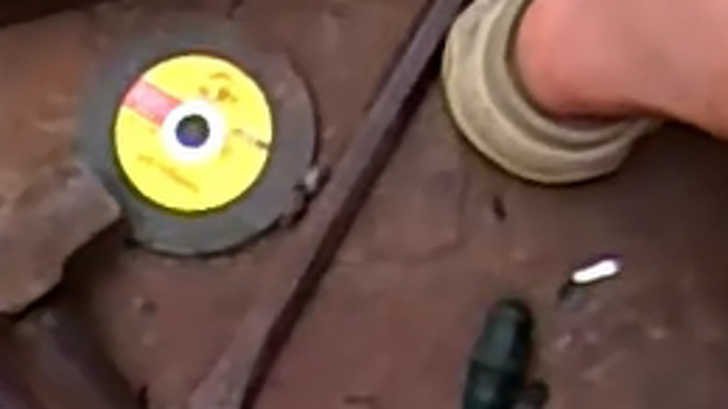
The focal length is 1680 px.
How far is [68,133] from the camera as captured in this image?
73.0 centimetres

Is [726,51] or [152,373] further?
[152,373]

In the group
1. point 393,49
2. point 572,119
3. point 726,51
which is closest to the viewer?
point 726,51

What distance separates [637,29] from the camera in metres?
0.63

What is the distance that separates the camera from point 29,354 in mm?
663

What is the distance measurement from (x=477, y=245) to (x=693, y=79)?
6.01 inches

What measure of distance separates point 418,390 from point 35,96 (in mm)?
209

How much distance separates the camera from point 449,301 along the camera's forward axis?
73.1 cm

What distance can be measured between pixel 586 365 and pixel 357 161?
0.421 feet

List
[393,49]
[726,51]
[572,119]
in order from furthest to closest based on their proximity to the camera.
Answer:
[393,49] > [572,119] > [726,51]

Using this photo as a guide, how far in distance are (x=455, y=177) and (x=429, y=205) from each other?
0.02m

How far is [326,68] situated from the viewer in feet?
2.41

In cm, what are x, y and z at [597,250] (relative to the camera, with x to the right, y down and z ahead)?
(10.0, 2.0, 74.2)

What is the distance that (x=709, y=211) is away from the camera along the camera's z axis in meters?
0.75

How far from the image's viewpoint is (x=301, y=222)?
0.72 metres

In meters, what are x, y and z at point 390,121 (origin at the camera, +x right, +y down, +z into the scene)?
(0.011, -0.035, 0.717)

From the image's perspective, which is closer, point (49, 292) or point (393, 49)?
point (49, 292)

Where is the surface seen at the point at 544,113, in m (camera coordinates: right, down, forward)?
(0.071, -0.036, 0.672)

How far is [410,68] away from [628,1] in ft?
0.37

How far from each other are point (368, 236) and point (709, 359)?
15.2cm

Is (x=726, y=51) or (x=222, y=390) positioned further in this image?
(x=222, y=390)

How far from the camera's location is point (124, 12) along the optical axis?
735 mm

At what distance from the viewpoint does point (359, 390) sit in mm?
724
